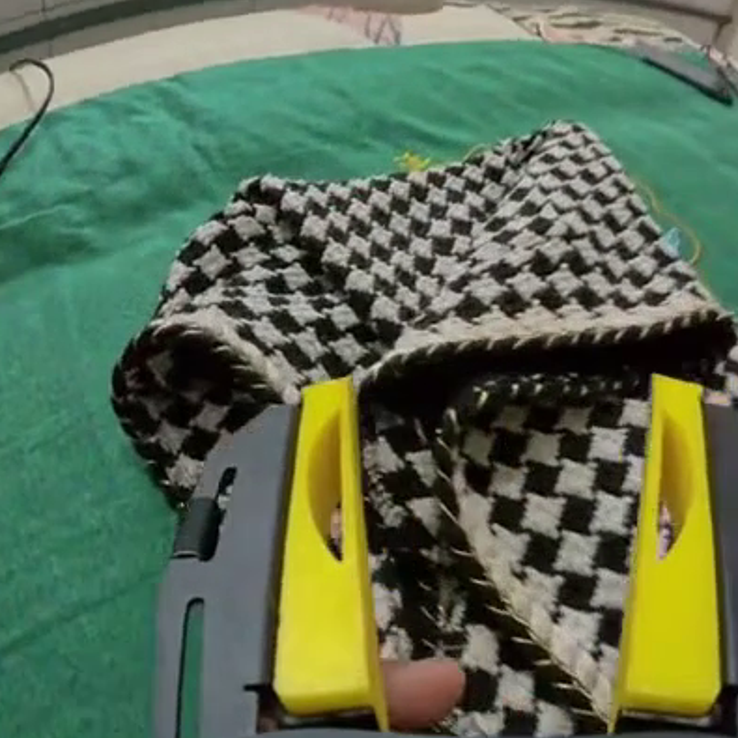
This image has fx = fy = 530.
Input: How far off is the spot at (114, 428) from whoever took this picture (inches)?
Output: 10.5 in
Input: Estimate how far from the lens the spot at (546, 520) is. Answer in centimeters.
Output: 20.7 cm
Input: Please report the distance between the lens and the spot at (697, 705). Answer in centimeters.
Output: 5.1 cm
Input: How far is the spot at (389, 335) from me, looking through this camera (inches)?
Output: 11.1 in
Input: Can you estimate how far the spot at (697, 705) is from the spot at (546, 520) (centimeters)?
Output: 16.1 cm
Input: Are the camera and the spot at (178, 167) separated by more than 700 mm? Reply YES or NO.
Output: NO
